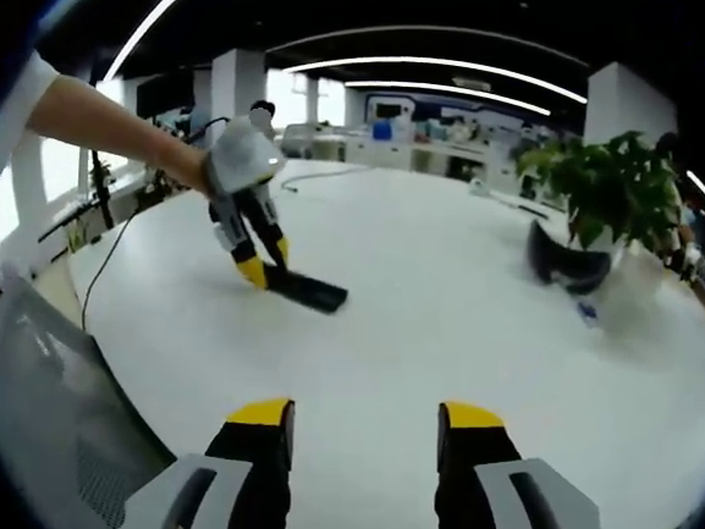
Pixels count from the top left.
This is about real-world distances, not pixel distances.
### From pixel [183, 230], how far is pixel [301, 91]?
5.974 m

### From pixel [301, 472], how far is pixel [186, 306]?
0.255 m

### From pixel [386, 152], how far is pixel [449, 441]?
2.858 m

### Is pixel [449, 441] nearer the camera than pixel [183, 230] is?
yes

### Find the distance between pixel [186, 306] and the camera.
0.290 m

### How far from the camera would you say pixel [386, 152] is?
2.602 m

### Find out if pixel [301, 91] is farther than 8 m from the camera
no

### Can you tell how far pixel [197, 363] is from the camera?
0.217 m

